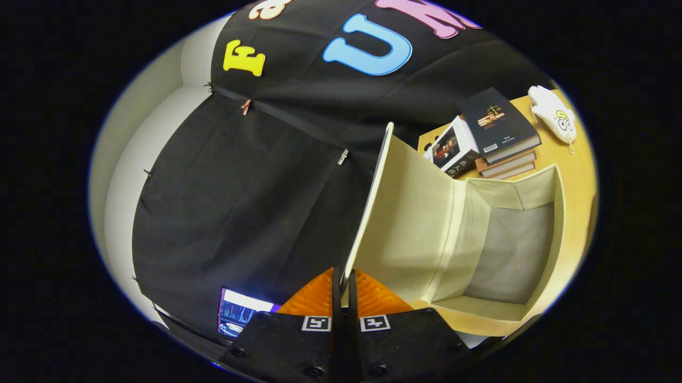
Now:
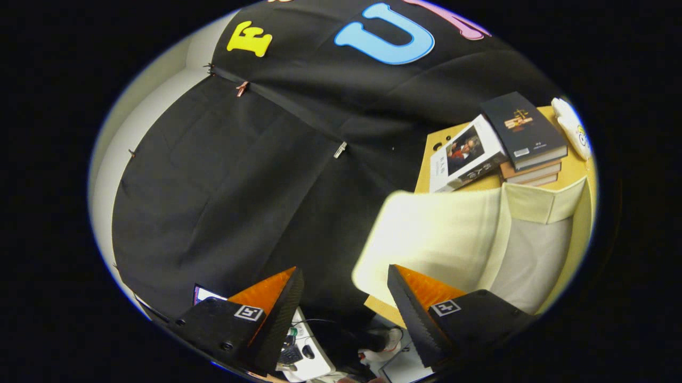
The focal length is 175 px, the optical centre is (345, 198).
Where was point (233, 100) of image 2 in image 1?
[240, 118]
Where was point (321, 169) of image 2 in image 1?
[328, 176]
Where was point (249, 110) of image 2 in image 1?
[256, 127]
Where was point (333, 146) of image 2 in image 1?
[336, 154]
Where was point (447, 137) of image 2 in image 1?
[436, 137]
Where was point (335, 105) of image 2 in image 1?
[333, 116]
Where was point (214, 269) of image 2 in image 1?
[238, 272]
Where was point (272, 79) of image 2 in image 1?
[272, 96]
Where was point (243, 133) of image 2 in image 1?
[254, 148]
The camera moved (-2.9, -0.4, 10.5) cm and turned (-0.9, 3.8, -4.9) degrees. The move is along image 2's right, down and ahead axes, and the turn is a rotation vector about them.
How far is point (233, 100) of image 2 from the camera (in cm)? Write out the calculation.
Same point in image 1: (240, 118)
Lens distortion: too large to triangulate
Estimated depth ≈ 69.8 cm
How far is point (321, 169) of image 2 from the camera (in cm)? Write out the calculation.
Same point in image 1: (328, 176)
Lens distortion: small
Without the rotation = (328, 176) rotated by (0.9, -3.8, 4.9) degrees = (318, 171)
Parallax in x = 318 − 321 = -3 px, too small to triangulate
Estimated depth ≈ 90.4 cm
